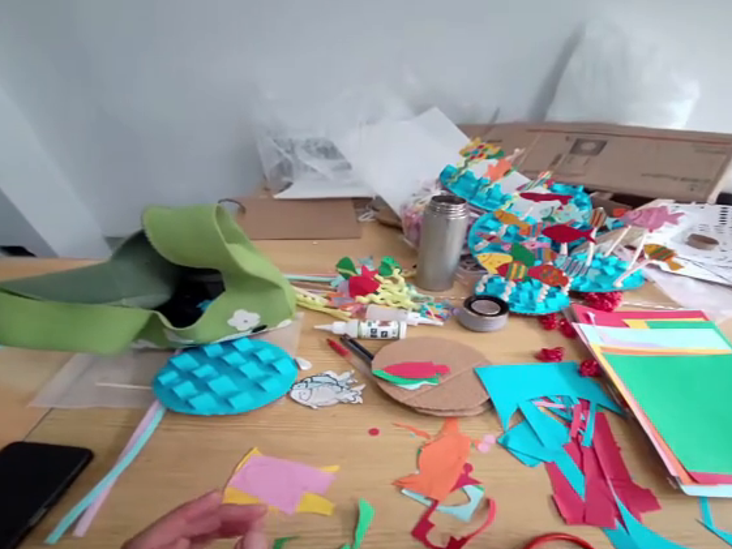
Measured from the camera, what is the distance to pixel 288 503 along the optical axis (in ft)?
1.05

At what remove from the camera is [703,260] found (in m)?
0.73

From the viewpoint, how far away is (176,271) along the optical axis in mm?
518

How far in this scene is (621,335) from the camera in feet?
1.67

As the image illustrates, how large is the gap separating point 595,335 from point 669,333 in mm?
115

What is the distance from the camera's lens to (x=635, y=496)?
11.95 inches

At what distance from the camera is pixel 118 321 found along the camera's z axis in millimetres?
392

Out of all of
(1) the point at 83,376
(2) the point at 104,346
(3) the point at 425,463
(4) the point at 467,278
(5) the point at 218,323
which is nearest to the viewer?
(3) the point at 425,463

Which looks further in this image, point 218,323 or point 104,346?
point 218,323

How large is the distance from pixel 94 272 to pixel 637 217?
0.69 metres

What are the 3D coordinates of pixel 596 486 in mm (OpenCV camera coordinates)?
(217, 261, 316)

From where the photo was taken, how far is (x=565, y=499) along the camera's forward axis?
1.002 feet

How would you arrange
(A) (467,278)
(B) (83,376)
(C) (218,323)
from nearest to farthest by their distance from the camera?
(C) (218,323), (B) (83,376), (A) (467,278)

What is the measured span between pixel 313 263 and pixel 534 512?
0.58 metres

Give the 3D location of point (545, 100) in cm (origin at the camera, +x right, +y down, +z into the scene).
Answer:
(40.2, -49.4, 97.4)

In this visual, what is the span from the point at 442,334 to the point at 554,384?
0.16 m

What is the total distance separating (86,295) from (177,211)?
17.7cm

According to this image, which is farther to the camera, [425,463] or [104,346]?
[104,346]

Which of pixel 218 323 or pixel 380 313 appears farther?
pixel 380 313

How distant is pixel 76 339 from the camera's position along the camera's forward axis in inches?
14.94

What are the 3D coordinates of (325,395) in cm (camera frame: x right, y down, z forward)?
(-4.4, 17.9, 43.5)

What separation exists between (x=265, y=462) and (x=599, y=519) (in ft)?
1.01

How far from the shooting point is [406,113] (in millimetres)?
957
